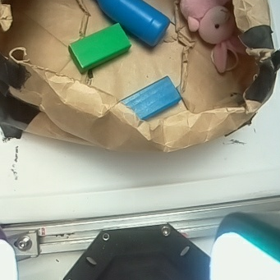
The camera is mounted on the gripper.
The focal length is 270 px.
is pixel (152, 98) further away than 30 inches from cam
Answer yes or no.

No

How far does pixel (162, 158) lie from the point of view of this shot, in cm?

31.5 centimetres

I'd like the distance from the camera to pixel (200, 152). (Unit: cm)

32.2 centimetres

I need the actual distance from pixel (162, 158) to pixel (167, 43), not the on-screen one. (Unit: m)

0.133 metres

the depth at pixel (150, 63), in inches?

12.2 inches

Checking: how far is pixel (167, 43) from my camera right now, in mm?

316 millimetres

